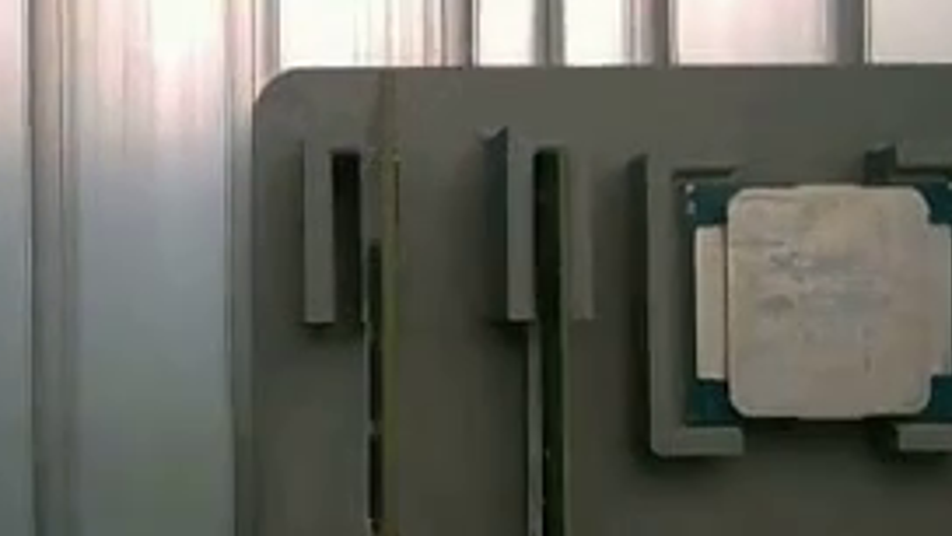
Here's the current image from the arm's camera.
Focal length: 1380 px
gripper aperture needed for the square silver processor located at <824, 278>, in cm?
4.8 centimetres.
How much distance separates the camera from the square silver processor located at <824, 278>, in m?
0.256 metres.
